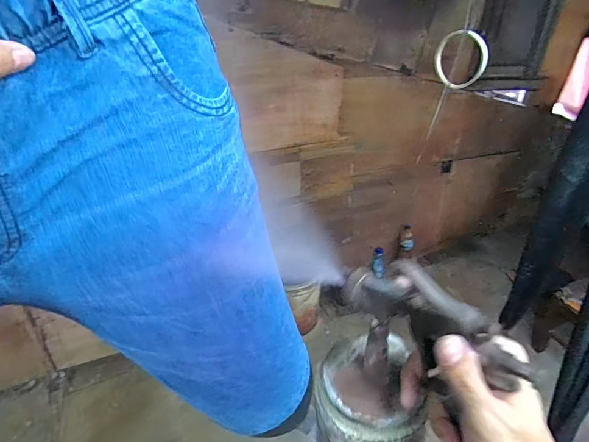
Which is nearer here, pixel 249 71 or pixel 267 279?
pixel 267 279

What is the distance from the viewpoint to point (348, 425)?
31.2 centimetres

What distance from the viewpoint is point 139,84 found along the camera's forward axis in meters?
0.290

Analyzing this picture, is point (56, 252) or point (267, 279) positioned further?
point (267, 279)

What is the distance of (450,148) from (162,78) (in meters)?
2.184

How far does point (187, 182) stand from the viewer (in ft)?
1.115

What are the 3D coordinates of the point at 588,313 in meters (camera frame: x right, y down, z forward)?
(0.628, 0.197, 0.780)

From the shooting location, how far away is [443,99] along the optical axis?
2047mm

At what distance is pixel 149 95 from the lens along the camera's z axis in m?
0.296

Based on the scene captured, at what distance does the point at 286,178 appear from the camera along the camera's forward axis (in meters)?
1.917

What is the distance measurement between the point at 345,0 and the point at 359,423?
1.658 metres

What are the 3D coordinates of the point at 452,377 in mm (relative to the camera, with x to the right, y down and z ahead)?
(96, 95, 232)

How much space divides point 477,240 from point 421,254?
0.391 meters

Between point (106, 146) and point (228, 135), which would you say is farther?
point (228, 135)

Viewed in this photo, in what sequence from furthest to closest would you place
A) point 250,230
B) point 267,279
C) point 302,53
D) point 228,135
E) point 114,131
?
point 302,53
point 267,279
point 250,230
point 228,135
point 114,131

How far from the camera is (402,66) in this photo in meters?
1.862

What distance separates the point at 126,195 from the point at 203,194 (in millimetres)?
62

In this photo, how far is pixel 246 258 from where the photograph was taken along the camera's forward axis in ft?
1.415

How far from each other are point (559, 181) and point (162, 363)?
108.1 centimetres

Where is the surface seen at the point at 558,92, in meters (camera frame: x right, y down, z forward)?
(1.682, -0.816, 2.325)

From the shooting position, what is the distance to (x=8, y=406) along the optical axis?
171.3cm

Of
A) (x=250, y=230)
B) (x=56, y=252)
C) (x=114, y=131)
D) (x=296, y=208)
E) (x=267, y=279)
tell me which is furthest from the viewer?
(x=296, y=208)

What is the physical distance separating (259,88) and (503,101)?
4.901ft
